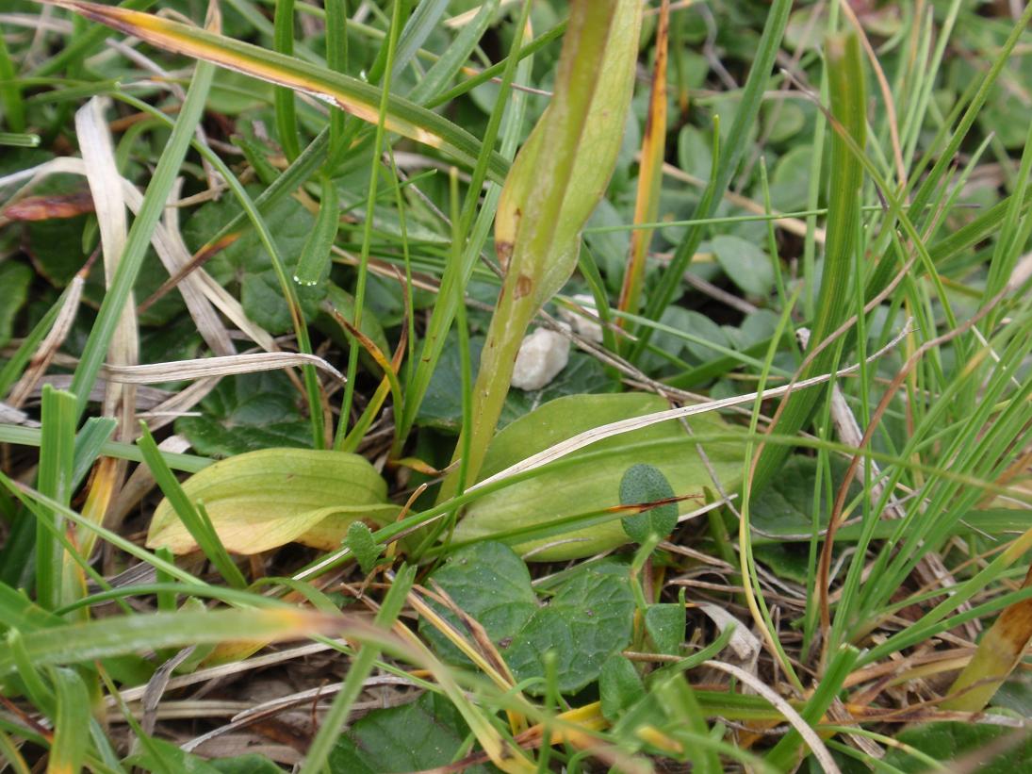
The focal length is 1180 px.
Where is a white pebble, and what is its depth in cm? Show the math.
Location: (540, 359)
Endpoints: (518, 386), (561, 334)
Size in the image = √((561 - 518)² + (386 - 334)²) = 67 px
Actual size ≈ 1.1 cm
Distance from the camera = focal length × actual size / size in the image = 1180 × 1.1 / 67 = 19.4 cm
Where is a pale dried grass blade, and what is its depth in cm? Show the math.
Location: (664, 416)
Endpoints: (466, 490), (906, 333)
Size in the image = √((906 - 466)² + (490 - 333)²) = 467 px
Actual size ≈ 6.8 cm
Distance from the camera = focal length × actual size / size in the image = 1180 × 6.8 / 467 = 17.2 cm
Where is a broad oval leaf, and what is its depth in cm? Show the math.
Location: (591, 471)
Endpoints: (457, 525), (734, 428)
Size in the image = √((734 - 457)² + (525 - 428)²) = 293 px
Actual size ≈ 4.5 cm
Distance from the camera = focal length × actual size / size in the image = 1180 × 4.5 / 293 = 18.1 cm
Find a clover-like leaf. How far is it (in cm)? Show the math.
Location: (576, 629)
Endpoints: (517, 679), (629, 578)
Size in the image = √((629 - 517)² + (679 - 578)²) = 151 px
Actual size ≈ 2.0 cm
Distance from the camera = focal length × actual size / size in the image = 1180 × 2.0 / 151 = 15.6 cm
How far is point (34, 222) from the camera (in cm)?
19.1
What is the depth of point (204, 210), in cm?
19.7
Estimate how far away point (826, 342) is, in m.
0.160
